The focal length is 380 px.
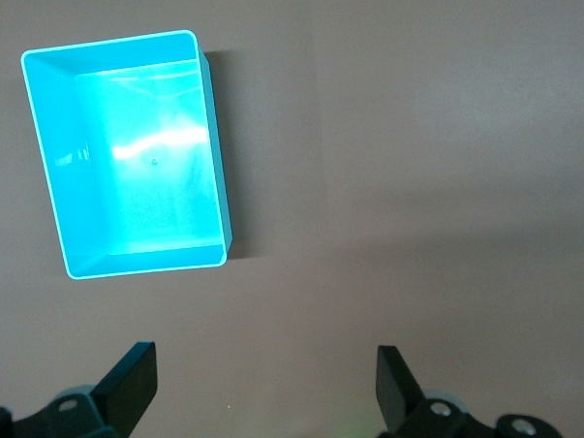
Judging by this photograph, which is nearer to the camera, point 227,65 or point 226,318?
point 227,65

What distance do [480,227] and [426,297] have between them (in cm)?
14.7

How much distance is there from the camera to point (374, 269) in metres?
0.64

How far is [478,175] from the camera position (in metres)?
0.61

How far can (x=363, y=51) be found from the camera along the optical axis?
583 mm

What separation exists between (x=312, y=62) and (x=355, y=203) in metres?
0.23

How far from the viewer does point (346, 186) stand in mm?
616

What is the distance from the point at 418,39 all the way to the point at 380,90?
95 mm

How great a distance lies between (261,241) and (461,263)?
1.118ft

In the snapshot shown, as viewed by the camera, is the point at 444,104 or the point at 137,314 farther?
the point at 137,314

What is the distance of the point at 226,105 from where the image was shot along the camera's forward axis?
60.1 centimetres

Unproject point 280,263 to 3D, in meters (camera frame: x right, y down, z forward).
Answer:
(-0.020, 0.075, 0.640)

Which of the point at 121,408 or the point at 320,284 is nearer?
the point at 121,408

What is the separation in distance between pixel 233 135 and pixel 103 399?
1.745 feet

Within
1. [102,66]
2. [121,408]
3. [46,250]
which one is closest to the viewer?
[121,408]

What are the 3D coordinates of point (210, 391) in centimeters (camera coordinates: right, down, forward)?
(-15.0, 31.6, 68.2)

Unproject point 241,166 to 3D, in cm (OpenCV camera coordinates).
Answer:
(-8.2, -8.6, 61.6)

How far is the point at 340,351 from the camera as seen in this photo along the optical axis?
66.3 centimetres

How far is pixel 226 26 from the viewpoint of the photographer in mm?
582

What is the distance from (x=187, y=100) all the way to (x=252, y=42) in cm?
13.7

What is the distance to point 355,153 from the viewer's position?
1.995 ft

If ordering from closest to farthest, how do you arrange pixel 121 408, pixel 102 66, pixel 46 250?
pixel 121 408, pixel 102 66, pixel 46 250

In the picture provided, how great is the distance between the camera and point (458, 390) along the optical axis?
66.9 centimetres
